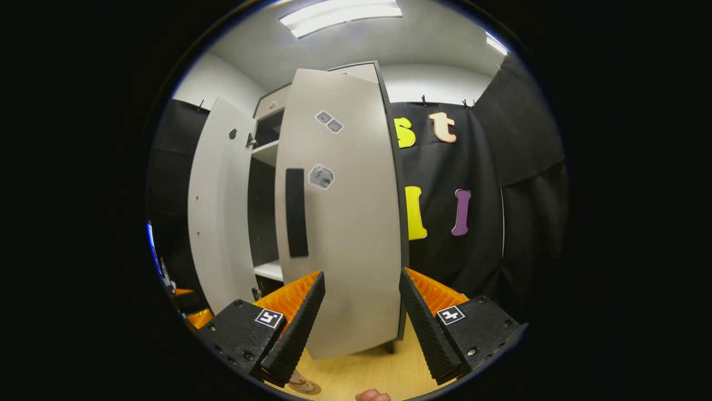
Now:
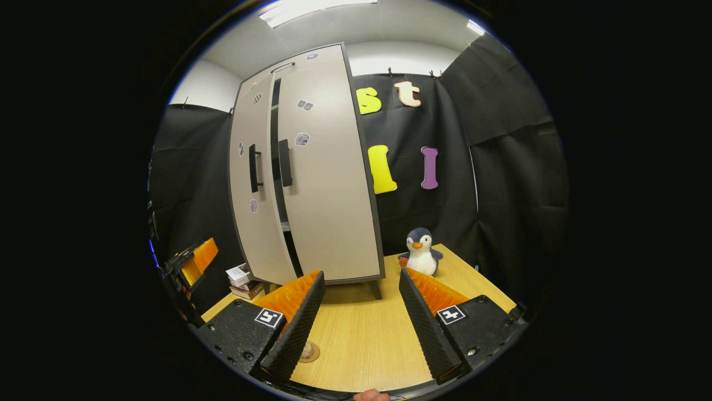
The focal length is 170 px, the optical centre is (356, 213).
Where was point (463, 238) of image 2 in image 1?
[484, 284]
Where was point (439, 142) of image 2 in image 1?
[472, 183]
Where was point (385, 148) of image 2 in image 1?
[418, 190]
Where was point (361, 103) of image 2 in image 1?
[396, 134]
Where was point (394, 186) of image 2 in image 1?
[424, 233]
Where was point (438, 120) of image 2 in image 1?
[472, 158]
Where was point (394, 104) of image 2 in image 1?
[428, 139]
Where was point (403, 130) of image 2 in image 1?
[437, 170]
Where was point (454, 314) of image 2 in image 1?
on the gripper
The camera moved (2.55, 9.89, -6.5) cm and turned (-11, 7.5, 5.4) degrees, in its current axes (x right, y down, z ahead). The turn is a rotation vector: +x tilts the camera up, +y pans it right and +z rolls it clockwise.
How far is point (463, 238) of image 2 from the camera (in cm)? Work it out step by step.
Match in image 1: (484, 284)
Lens distortion: too large to triangulate
Depth ≈ 96.7 cm
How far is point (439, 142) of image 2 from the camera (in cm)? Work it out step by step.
Match in image 1: (472, 183)
Lens distortion: too large to triangulate
Depth ≈ 86.6 cm
